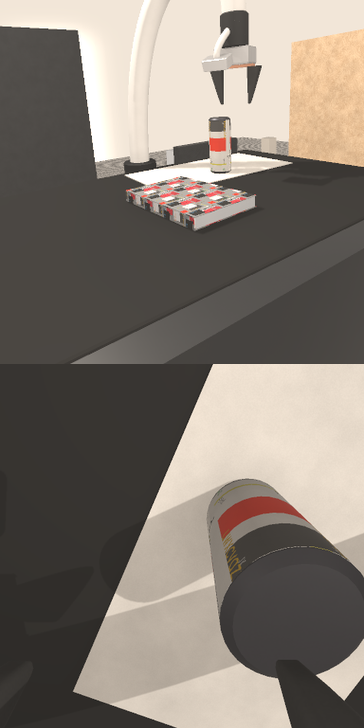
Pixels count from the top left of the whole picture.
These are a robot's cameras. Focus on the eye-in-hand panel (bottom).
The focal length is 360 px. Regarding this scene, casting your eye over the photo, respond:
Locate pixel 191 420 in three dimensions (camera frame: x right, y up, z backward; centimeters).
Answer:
(0.6, 7.9, -22.6)

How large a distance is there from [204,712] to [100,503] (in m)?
0.197

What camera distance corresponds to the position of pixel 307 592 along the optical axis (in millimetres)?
117

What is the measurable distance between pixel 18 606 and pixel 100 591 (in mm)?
66

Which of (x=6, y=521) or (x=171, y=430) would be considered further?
(x=6, y=521)

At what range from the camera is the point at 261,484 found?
8.57 inches

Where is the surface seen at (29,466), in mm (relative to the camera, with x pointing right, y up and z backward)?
(-101, 53, -241)

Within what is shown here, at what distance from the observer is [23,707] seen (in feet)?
1.033

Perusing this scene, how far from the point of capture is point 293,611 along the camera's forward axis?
0.120m

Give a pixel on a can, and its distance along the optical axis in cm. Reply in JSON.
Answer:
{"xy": [282, 583], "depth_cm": 11.6}

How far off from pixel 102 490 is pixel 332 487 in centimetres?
15.5

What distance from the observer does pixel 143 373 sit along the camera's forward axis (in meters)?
0.219

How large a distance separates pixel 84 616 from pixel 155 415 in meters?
0.159

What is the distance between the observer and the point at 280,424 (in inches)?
8.87

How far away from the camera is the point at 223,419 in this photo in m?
0.225

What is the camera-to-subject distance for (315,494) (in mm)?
240
